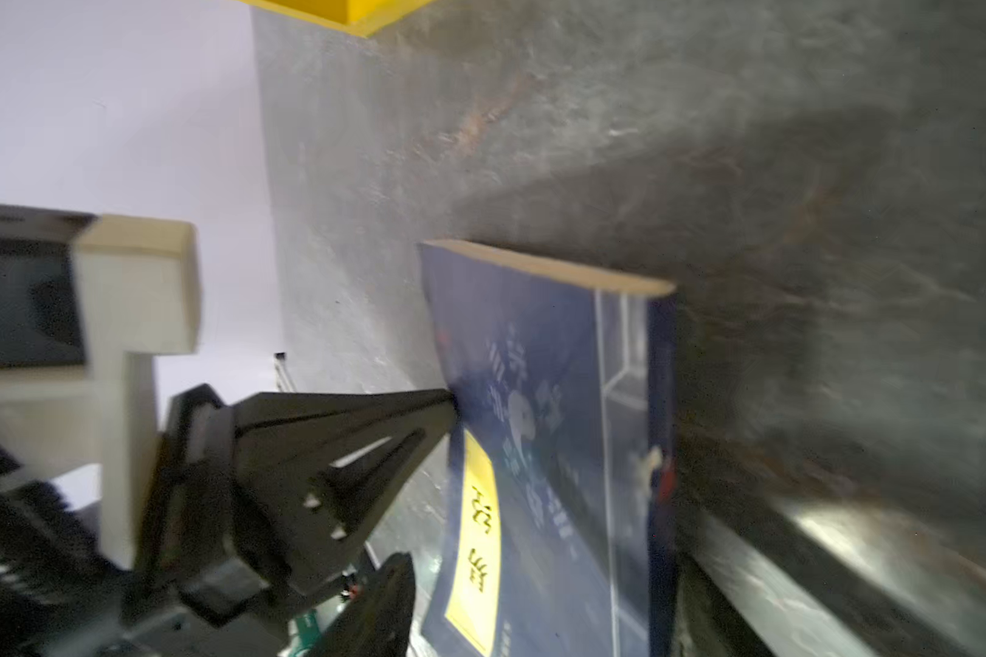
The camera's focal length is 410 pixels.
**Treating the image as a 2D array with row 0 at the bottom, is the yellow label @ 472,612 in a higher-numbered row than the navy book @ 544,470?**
No

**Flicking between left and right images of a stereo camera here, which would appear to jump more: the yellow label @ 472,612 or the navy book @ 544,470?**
The navy book

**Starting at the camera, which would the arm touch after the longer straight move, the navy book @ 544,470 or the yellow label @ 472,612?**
The yellow label

